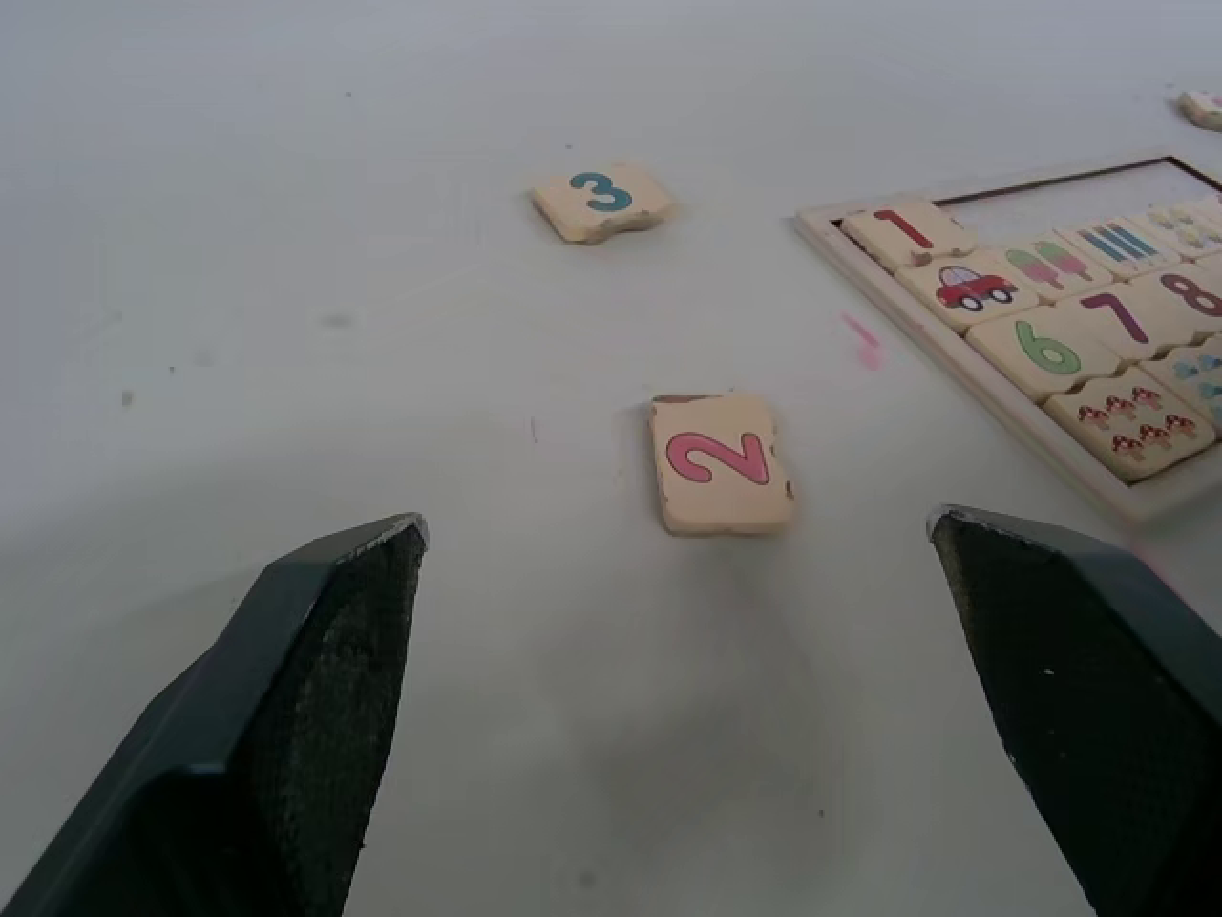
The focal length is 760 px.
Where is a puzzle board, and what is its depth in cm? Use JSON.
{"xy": [1083, 214], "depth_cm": 25.8}
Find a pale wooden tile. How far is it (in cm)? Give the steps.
Position in the image: (722, 482)
Edge pixels: (656, 466), (780, 463)
Apparent span = √((780 − 656)² + (466 − 463)²) = 124 px
Actual span ≈ 2.7 cm
Distance = focal length × actual span ÷ apparent span = 760 × 2.7 ÷ 124 = 16.5 cm
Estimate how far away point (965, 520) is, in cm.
9.3
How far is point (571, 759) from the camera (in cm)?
11.7
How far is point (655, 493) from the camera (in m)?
0.155
